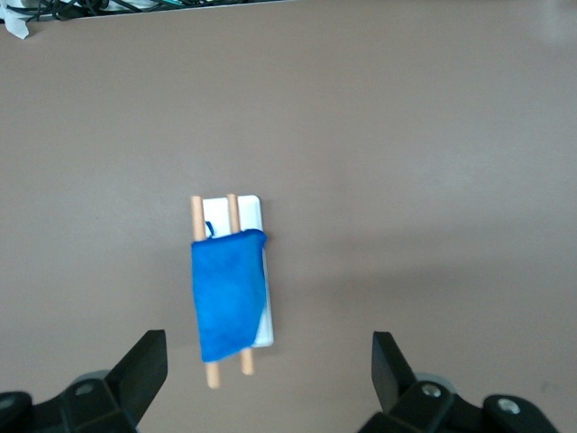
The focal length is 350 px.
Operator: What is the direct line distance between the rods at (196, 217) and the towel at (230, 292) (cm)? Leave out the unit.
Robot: 10.4
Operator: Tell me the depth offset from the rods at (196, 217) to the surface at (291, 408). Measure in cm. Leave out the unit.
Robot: 13.5
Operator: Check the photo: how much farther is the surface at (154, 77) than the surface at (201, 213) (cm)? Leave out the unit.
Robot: 12.6
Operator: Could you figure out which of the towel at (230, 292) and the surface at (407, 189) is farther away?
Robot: surface at (407, 189)
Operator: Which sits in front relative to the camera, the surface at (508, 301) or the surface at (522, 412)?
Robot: surface at (522, 412)
